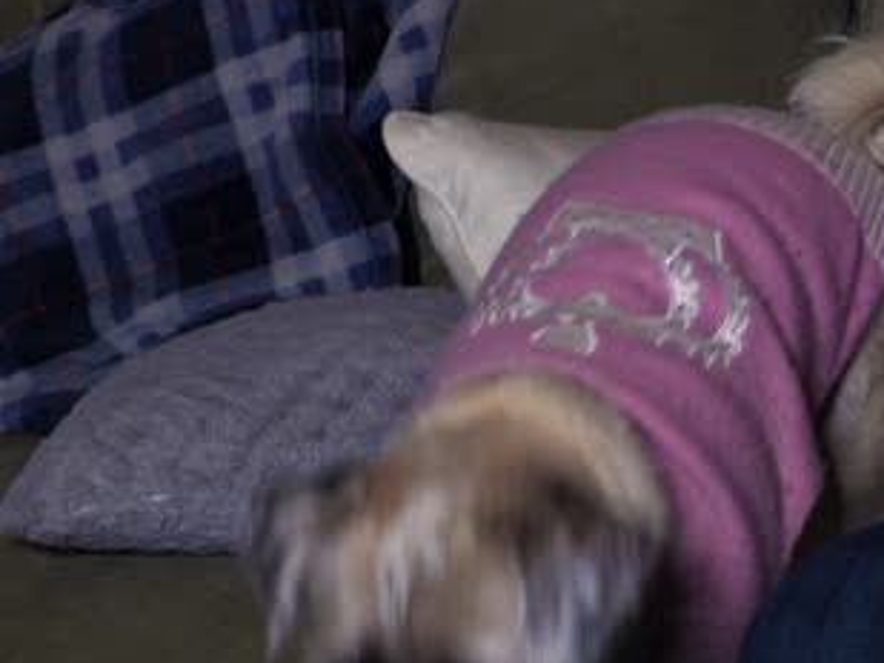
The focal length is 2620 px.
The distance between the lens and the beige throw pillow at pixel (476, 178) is 2.03 m.
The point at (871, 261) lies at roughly 1.89 m from the camera.
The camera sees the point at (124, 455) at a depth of 1.89 m.
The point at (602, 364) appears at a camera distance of 1.66 m.
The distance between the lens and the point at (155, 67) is 2.24 m.
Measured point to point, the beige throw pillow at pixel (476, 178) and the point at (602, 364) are 0.41 m apart.
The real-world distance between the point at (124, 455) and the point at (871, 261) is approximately 0.56 m.
